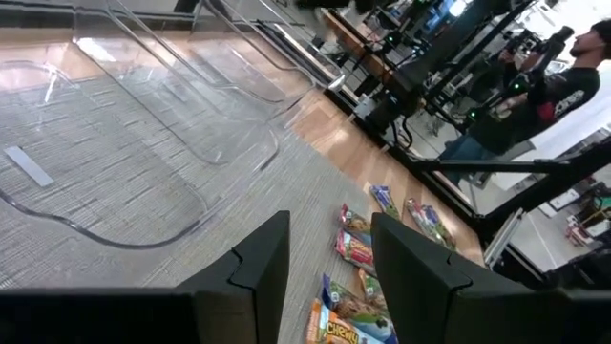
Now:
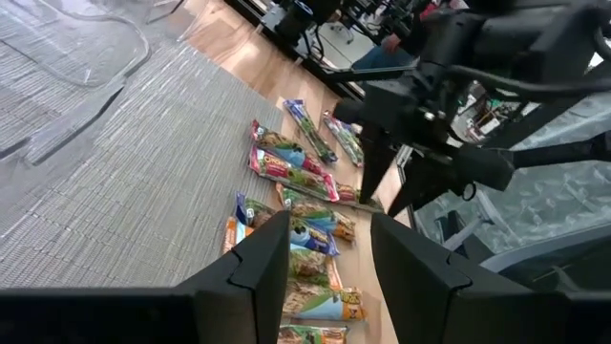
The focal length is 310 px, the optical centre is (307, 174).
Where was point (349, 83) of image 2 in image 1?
[435, 172]
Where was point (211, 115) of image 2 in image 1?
[306, 195]
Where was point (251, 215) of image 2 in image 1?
[335, 299]
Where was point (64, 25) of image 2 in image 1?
[207, 115]
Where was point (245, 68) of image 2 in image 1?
[337, 152]
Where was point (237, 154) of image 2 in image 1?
[325, 235]
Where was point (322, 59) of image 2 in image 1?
[408, 148]
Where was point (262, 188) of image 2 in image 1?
[345, 273]
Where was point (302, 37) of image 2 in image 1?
[390, 126]
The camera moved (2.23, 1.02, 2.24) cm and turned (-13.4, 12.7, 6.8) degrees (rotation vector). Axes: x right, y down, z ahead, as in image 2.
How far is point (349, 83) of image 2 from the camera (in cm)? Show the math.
Match in image 1: (435, 172)
Lens distortion: small
Without the rotation = (435, 172) rotated by (13.4, -12.7, -6.8) degrees = (358, 89)
Shift in x = 358 - 349 = 9 px, too small to triangulate
Depth by eye: about 75.0 cm
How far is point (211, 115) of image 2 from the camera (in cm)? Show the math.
Match in image 1: (306, 195)
Lens distortion: small
Without the rotation = (306, 195) rotated by (13.4, -12.7, -6.8) degrees = (234, 126)
Shift in x = 234 - 211 = 23 px
Pixels from centre = 234 - 307 = -73 px
Depth = (focal length * move right - pixels from centre * move ahead) / shift = (310 * 2.23 - (-73) * 2.24) / 23 = (691.3 - (-163.52)) / 23 = 854.82 / 23 = 37.2 cm
